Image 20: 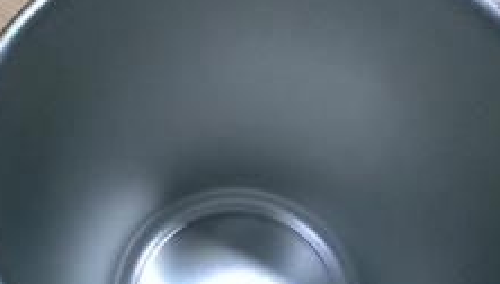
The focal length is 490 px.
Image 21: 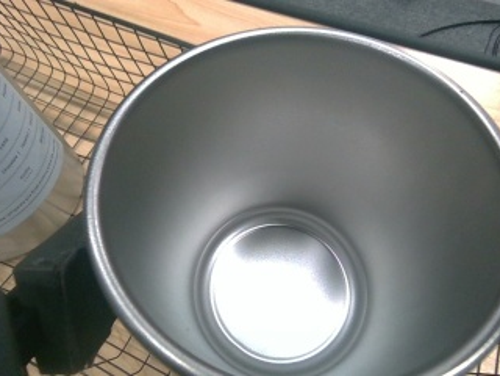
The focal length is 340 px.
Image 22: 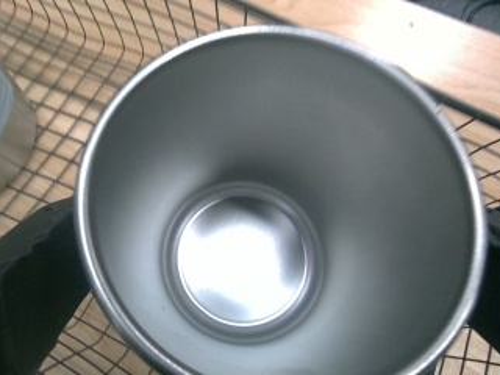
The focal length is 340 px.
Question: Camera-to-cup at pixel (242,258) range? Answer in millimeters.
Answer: 115 mm

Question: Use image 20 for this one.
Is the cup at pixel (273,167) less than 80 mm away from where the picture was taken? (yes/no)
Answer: no

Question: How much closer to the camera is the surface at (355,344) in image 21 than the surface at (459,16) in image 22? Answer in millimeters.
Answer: 1120 mm

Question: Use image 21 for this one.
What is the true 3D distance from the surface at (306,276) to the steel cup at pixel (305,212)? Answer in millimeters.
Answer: 22 mm

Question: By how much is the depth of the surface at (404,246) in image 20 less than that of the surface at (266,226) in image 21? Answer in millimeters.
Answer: 27 mm

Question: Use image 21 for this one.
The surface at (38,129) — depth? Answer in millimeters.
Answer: 171 mm

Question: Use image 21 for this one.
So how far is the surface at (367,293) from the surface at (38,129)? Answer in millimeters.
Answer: 169 mm

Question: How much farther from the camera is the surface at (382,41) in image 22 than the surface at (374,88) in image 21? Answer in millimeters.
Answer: 143 mm

